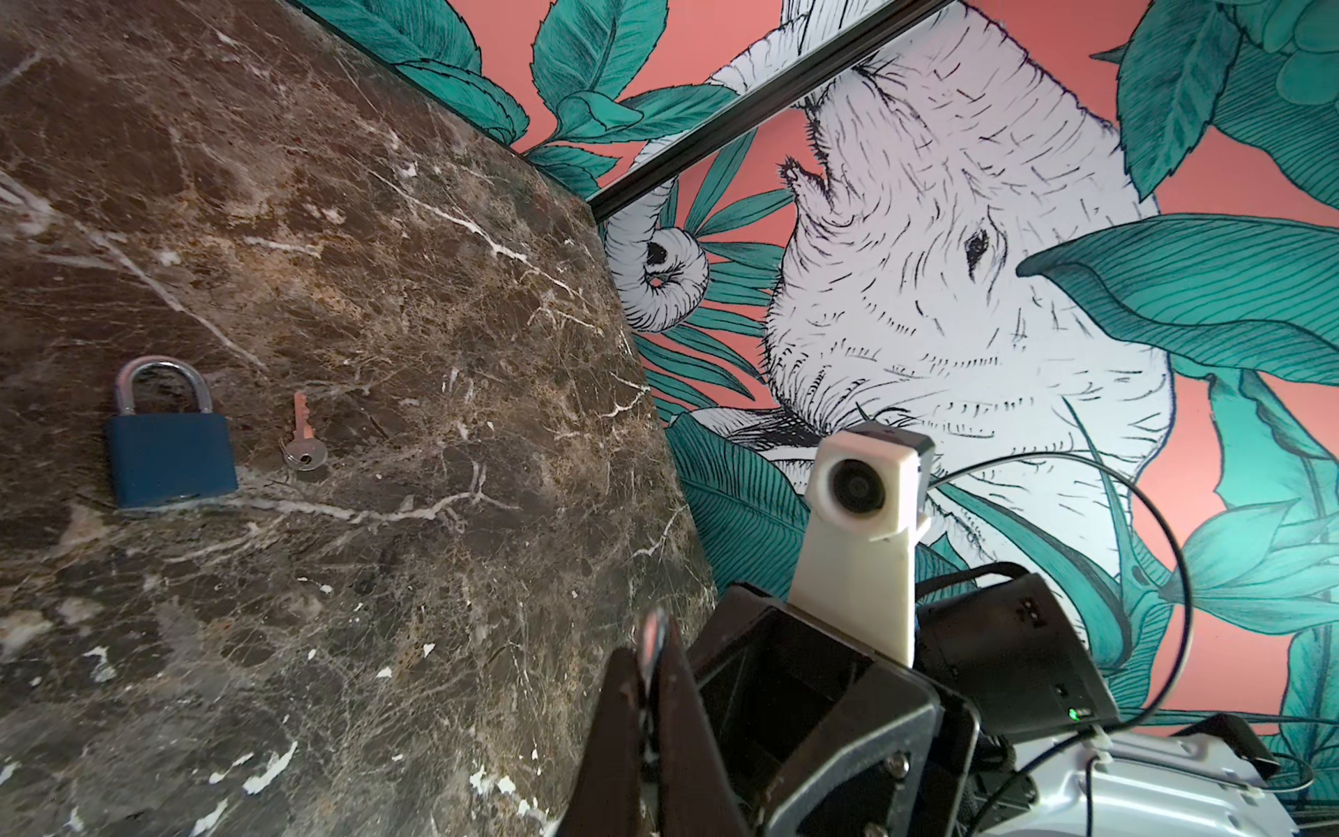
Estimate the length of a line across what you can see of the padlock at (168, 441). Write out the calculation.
True span ≈ 6.2 cm
Opposite edges: (155, 356), (177, 499)
Span in pixels = √((177 − 155)² + (499 − 356)²) = 145 px
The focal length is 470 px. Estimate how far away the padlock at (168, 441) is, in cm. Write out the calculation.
Depth = focal length × true span ÷ span in pixels = 470 × 6.2 ÷ 145 = 20.1 cm
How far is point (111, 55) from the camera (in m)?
0.242
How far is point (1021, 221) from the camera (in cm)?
60.1
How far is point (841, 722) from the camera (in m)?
0.135
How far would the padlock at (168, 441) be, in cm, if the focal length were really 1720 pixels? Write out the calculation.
Depth = focal length × true span ÷ span in pixels = 1720 × 6.2 ÷ 145 = 73.5 cm
